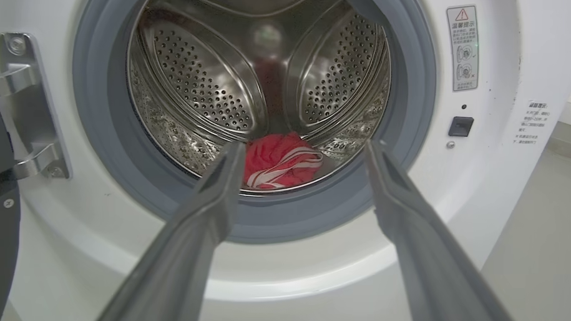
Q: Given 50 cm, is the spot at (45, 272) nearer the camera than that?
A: Yes.
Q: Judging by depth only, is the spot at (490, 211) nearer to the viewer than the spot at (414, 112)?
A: No.
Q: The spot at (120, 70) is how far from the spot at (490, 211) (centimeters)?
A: 43.7 cm.
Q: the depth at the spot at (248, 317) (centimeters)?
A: 44.6 cm.
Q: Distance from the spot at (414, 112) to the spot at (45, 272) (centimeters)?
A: 45.2 cm.
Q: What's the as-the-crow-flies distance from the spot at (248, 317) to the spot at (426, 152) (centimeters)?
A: 32.5 cm.
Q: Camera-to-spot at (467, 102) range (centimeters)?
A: 29.8 cm.
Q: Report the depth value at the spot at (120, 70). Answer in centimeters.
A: 30.8 cm.
